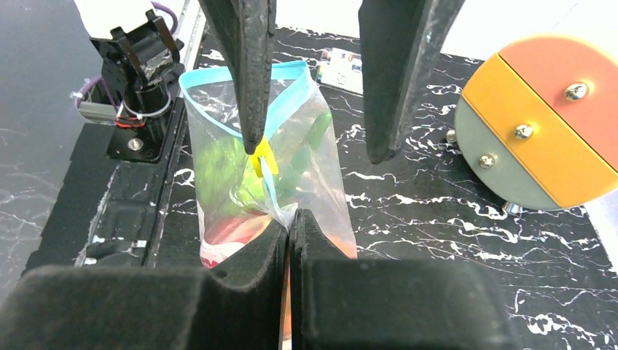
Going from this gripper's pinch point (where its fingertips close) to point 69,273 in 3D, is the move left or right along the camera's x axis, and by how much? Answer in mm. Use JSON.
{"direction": "left", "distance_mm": 17}

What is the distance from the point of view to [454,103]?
2.076ft

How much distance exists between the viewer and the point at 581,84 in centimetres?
35.6

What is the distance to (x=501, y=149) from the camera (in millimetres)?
467

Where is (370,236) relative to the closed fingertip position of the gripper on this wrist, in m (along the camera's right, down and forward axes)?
(0.095, 0.066, 0.301)

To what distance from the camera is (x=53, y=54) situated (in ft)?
1.64

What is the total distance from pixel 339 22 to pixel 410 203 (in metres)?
0.42

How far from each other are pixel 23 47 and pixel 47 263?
0.37 meters

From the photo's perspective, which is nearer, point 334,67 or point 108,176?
point 108,176

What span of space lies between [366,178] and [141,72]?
0.34m

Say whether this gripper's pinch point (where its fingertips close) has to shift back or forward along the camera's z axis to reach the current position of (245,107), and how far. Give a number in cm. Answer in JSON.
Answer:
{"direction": "back", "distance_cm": 5.4}

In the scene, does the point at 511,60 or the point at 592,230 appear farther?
the point at 592,230

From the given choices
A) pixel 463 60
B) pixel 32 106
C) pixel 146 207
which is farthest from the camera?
pixel 463 60

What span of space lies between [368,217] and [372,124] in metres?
0.37

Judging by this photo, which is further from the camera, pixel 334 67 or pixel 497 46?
pixel 497 46

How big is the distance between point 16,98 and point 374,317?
0.61 metres

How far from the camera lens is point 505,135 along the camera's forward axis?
452 millimetres

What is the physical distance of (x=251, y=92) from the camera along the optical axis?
9.2 centimetres

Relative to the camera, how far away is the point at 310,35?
64.8 cm

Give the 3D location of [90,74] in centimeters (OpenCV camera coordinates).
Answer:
(-34.7, -16.5, 49.5)

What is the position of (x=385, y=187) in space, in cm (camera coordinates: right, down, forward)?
(12.1, 1.4, 49.9)

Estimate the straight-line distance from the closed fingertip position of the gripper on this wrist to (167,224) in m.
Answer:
0.31

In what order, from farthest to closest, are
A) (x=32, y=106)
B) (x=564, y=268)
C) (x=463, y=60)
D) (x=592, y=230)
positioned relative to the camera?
(x=463, y=60), (x=592, y=230), (x=564, y=268), (x=32, y=106)

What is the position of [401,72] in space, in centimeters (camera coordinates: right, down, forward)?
(2.7, -3.1, 9.3)

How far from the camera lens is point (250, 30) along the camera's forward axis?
82 millimetres

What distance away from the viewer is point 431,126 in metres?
0.59

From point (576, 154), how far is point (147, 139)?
56.4cm
